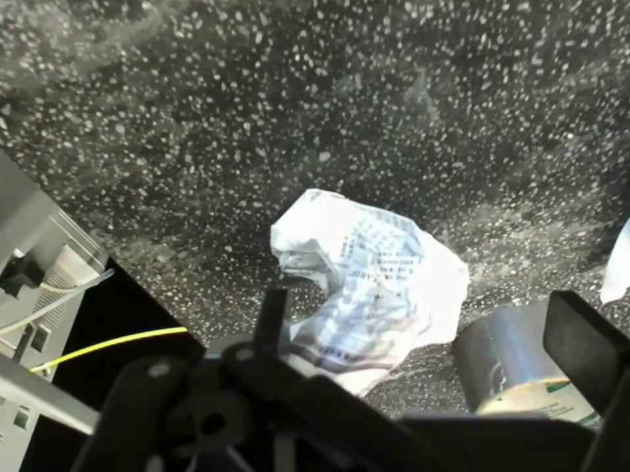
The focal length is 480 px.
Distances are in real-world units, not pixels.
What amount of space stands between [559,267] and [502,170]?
85 mm

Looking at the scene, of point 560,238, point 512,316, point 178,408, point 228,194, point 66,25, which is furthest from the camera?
point 512,316

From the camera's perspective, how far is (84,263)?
70.7 centimetres

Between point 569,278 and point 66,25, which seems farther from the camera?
point 569,278

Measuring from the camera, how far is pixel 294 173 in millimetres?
206

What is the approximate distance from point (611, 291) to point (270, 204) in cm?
17.3

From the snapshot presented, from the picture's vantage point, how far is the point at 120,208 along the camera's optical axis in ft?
0.712

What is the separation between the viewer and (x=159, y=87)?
0.177 meters

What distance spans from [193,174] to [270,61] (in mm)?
61

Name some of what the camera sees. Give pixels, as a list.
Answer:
- yellow cable (159, 332)

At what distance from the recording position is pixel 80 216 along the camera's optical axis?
0.719 ft

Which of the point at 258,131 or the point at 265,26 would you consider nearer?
the point at 265,26

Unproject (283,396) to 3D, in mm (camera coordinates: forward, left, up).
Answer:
(91, 6, -31)

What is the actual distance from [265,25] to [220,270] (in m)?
0.128

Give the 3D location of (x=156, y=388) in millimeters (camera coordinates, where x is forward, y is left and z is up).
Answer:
(95, 31, -30)

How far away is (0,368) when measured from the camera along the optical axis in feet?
0.620

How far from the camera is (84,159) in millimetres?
198

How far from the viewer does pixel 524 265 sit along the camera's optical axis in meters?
0.256
